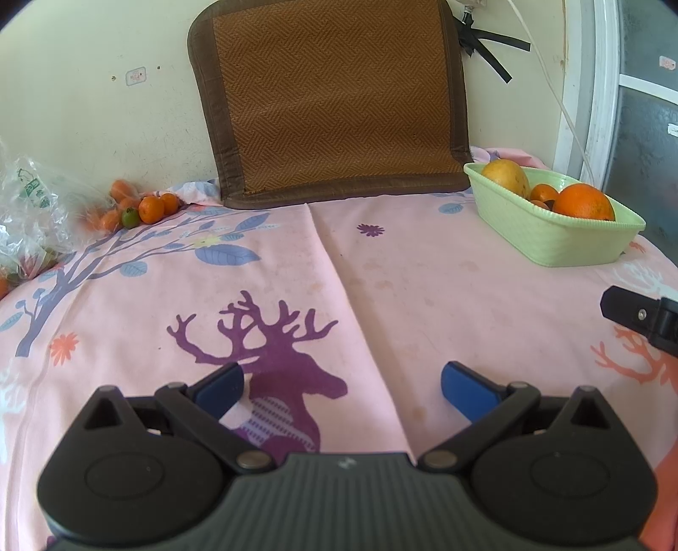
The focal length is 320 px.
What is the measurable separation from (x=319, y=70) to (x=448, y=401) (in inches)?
16.83

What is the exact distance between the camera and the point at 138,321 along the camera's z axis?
0.193 m

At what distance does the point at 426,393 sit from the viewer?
148 mm

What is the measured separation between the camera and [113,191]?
1.195 feet

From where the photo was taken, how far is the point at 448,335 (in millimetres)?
179

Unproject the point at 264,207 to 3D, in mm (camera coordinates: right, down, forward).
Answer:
(-102, -106, 375)

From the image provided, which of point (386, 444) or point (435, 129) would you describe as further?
point (435, 129)

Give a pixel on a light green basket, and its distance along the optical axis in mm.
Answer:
(563, 248), 217 mm

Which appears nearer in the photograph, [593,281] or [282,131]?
[593,281]

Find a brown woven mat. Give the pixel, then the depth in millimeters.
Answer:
[334, 101], 383 millimeters

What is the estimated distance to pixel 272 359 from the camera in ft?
0.552

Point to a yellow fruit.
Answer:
(506, 177)

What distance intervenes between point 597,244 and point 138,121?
0.588 metres

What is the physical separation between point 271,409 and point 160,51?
48.2 centimetres

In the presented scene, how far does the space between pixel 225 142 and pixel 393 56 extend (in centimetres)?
27.3

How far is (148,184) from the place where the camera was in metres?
0.406

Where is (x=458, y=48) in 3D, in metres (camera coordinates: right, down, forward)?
(0.173, -0.376, 0.357)

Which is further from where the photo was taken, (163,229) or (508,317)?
(163,229)

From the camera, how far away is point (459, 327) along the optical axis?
0.184 meters

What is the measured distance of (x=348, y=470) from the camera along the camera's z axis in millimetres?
56

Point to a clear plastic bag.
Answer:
(30,211)
